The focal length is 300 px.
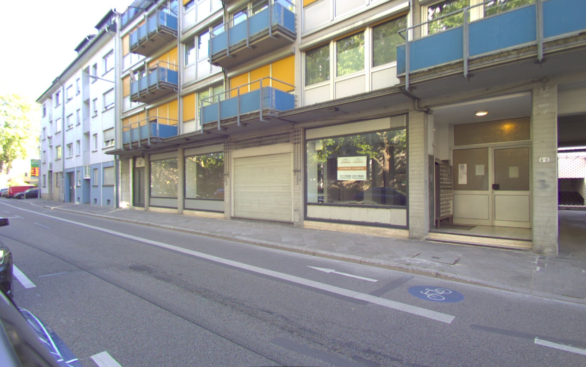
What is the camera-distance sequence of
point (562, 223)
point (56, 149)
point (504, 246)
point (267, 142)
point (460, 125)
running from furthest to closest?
point (56, 149) > point (267, 142) > point (460, 125) > point (504, 246) > point (562, 223)

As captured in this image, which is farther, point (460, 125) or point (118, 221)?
point (118, 221)

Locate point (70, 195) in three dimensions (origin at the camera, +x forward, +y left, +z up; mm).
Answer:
(31397, 22504, -1348)

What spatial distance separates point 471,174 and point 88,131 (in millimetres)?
28813

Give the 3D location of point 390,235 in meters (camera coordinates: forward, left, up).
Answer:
(8.40, -2.82, -1.42)

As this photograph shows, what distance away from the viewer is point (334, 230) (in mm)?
9584

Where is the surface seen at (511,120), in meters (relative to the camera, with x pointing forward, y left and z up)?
(8.58, -6.27, 1.69)

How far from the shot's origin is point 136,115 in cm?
1951

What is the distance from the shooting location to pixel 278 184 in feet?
37.2

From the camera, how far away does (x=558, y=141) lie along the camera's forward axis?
6.05m

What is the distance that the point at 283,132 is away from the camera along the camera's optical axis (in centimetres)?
1112

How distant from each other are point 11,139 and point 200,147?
284 feet

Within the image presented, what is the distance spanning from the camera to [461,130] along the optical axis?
9.52 meters

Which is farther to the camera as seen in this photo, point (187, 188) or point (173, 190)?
point (173, 190)

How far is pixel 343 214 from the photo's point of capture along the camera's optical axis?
31.0 ft

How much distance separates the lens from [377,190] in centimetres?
1474

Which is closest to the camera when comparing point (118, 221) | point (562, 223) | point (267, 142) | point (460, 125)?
point (562, 223)

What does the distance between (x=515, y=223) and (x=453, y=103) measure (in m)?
3.89

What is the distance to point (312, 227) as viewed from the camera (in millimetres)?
10160

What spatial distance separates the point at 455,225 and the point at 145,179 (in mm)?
16714

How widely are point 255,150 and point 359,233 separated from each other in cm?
533

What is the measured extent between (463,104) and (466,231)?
12.7ft
